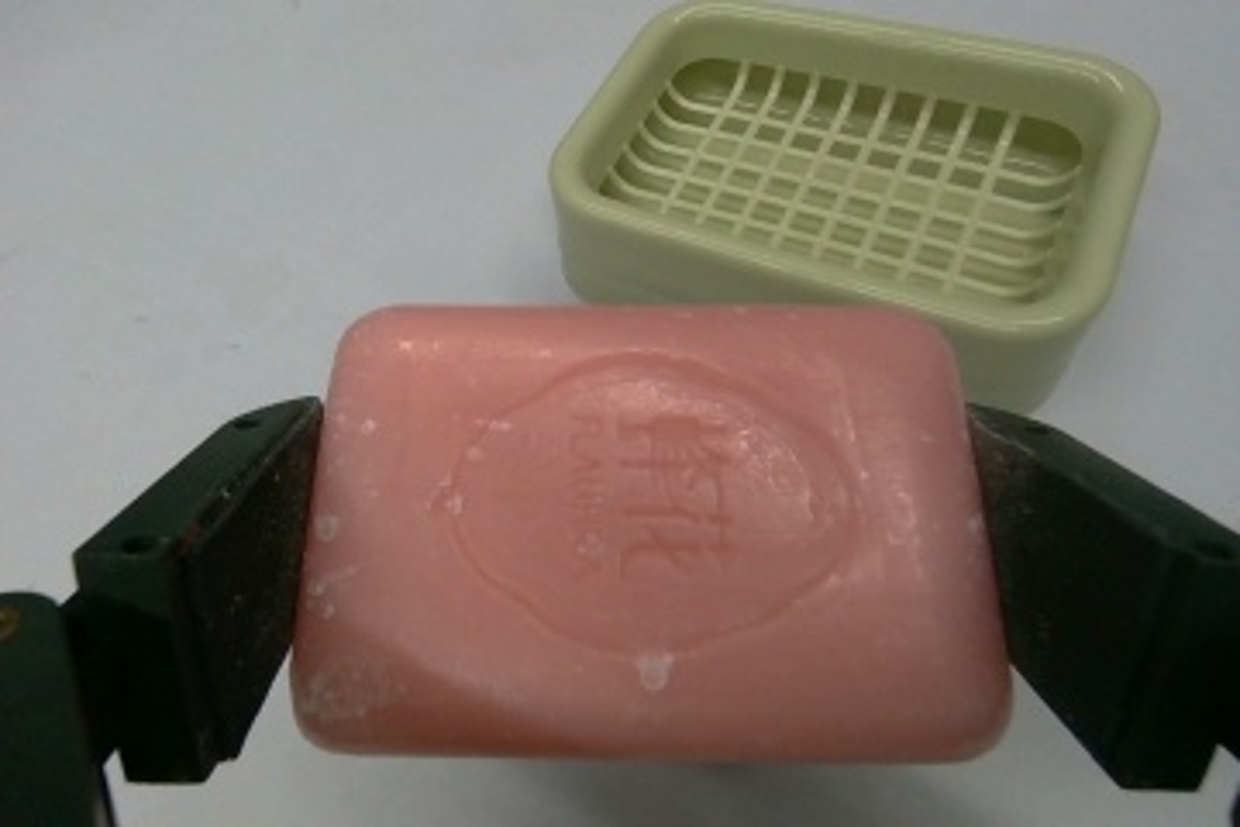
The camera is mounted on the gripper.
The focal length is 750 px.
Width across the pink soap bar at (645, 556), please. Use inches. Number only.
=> 1.9
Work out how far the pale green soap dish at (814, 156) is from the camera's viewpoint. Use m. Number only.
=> 0.190
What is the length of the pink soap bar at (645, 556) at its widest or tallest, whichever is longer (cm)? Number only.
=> 7.3
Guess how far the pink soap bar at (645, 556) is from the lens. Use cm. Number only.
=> 8.0
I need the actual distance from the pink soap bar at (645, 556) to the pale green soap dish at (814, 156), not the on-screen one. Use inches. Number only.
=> 5.8
